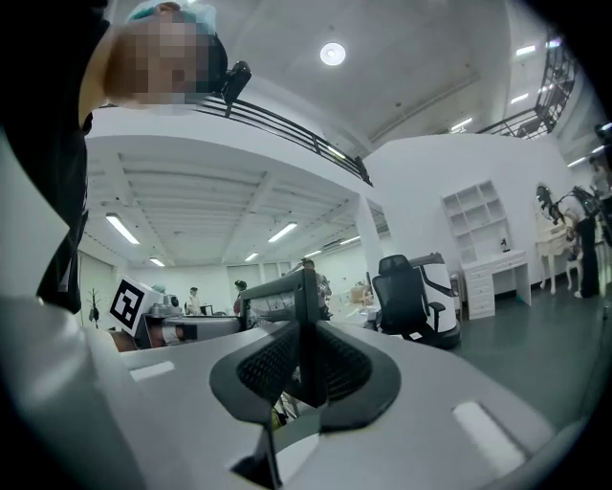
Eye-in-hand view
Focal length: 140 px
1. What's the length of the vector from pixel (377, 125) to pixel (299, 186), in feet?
16.6 feet
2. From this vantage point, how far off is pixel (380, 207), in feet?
9.8 feet
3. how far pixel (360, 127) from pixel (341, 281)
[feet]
21.7 feet
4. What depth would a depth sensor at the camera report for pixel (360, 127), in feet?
14.3 feet
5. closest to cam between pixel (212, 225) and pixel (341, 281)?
pixel (212, 225)
